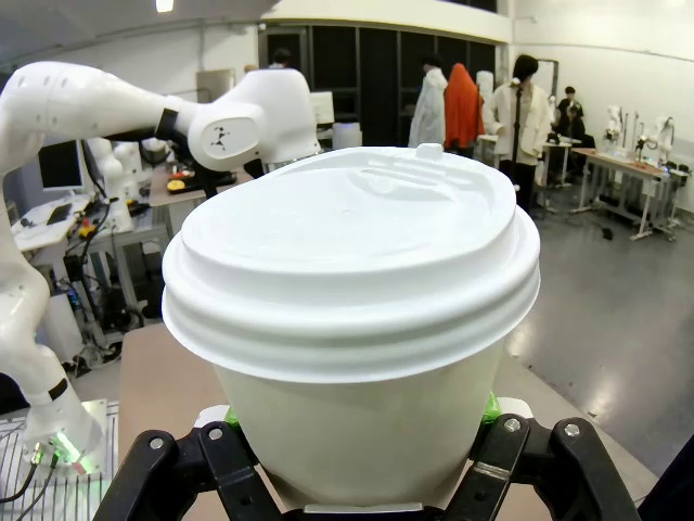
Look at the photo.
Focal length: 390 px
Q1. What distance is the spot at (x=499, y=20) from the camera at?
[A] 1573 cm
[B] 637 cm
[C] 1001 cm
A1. [B] 637 cm

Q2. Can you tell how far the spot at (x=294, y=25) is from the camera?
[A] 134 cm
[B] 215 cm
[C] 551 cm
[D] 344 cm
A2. [C] 551 cm

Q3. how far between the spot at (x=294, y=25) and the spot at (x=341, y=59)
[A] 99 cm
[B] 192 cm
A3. [A] 99 cm

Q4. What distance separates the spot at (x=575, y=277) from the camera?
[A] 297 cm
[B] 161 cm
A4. [A] 297 cm

